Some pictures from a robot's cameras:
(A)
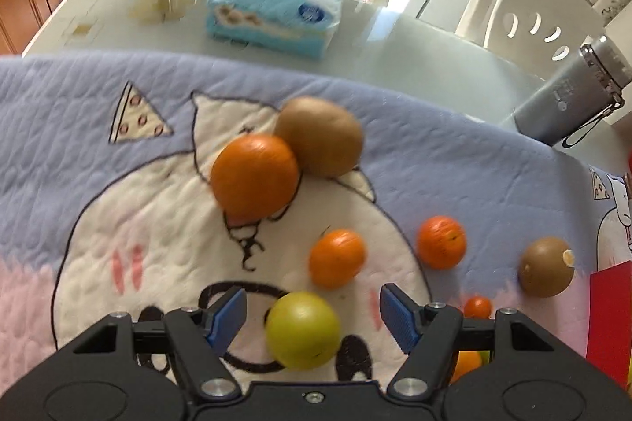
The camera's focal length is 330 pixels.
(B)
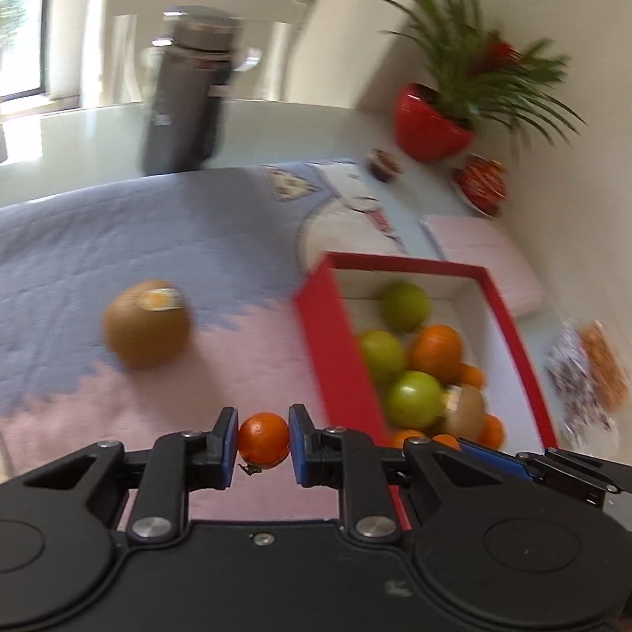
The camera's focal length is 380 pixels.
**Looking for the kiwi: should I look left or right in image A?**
right

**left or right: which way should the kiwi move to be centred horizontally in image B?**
right

